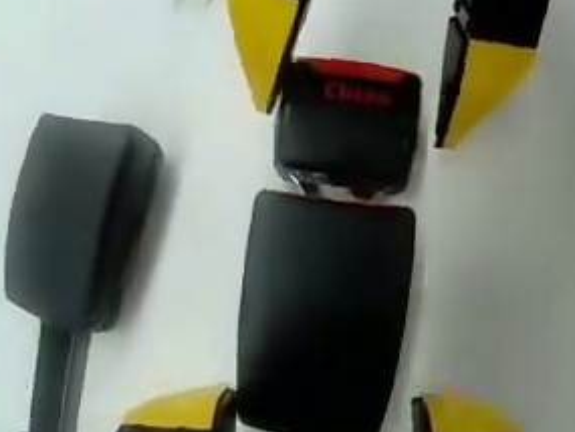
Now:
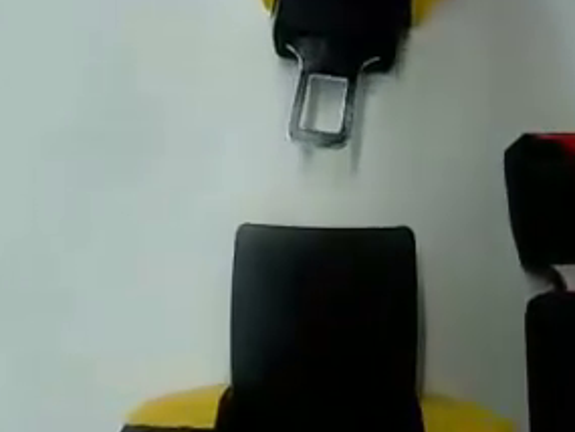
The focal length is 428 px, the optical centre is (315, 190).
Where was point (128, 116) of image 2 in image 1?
[35, 25]
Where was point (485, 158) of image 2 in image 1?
hidden
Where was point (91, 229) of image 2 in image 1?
out of view
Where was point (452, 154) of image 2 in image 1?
hidden
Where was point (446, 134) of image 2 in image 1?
hidden
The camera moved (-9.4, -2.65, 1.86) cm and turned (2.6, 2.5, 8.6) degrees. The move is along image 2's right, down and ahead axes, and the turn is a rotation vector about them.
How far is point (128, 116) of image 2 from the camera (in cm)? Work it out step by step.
Same point in image 1: (35, 25)
Lens distortion: too large to triangulate
Estimated depth ≈ 15.8 cm
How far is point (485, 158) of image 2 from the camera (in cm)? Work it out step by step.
Same point in image 1: hidden, so can't triangulate
Estimated depth ≈ 15.2 cm
